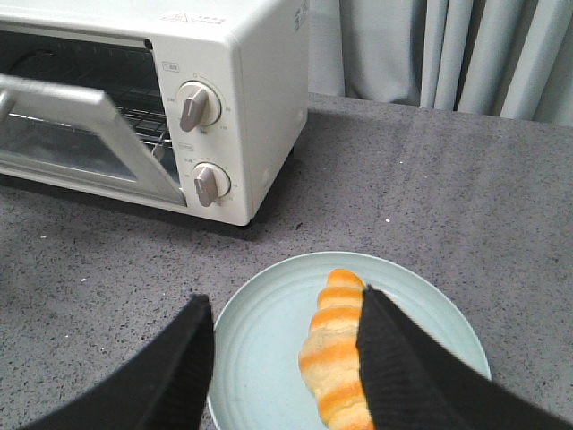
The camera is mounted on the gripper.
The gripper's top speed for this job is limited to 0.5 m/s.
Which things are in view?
Toaster oven, plate, orange and cream food-like item, dark gripper fingers, grey surface, pale curtain
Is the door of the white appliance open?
Yes, its door is open.
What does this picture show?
A robot's gripper reaches over a plate holding an orange and cream food-like item, with a white toaster oven standing open on a grey speckled surface.
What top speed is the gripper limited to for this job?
The gripper is limited to 0.5 m/s.
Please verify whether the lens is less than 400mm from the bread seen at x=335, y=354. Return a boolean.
True
